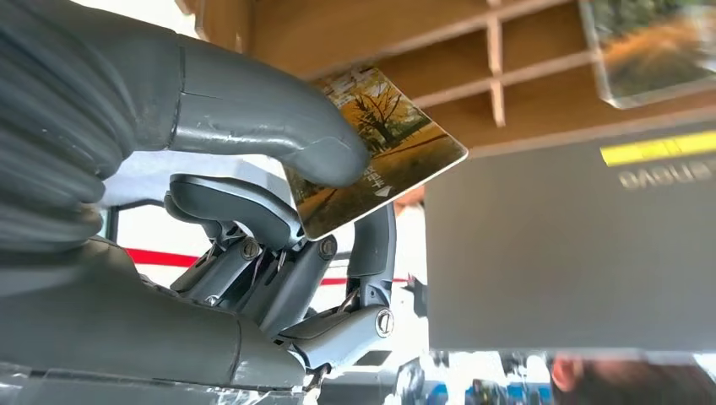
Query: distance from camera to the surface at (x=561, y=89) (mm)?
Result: 158 mm
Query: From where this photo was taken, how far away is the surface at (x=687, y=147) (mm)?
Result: 256 mm
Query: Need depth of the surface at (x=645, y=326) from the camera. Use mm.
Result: 223 mm
